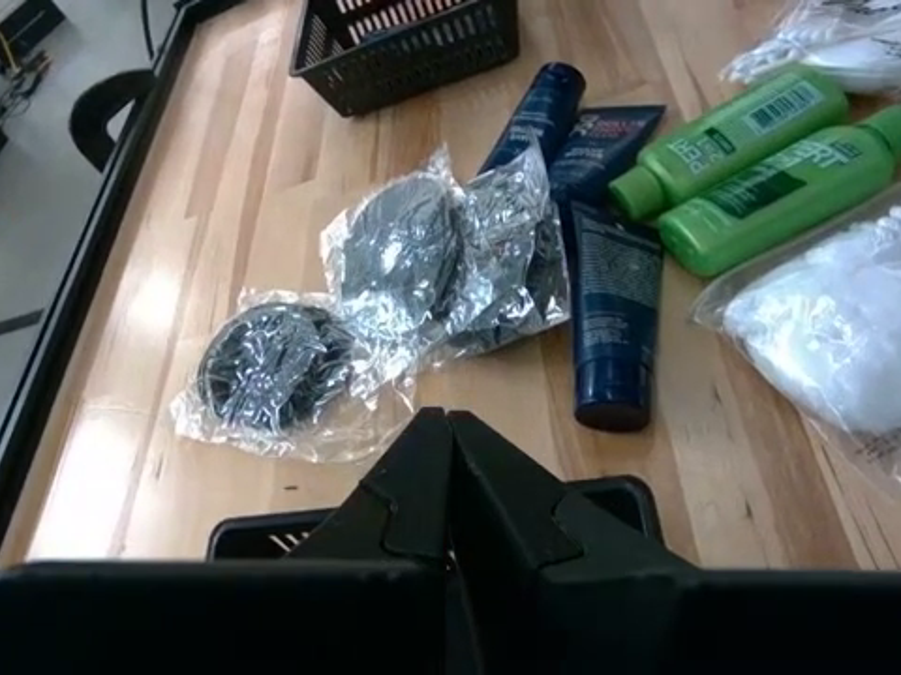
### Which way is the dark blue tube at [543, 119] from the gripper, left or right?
Confirmed: right.

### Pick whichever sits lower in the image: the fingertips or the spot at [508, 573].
The spot at [508, 573] is lower in the image.

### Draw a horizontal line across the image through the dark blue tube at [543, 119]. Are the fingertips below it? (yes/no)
Yes.

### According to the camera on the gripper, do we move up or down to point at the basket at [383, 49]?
In the picture, up.

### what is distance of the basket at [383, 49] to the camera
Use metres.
The basket at [383, 49] sits about 0.381 m away.

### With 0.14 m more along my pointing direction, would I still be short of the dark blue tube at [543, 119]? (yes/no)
Yes.

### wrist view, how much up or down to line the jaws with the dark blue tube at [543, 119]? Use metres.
Around 0.058 m up, I think.

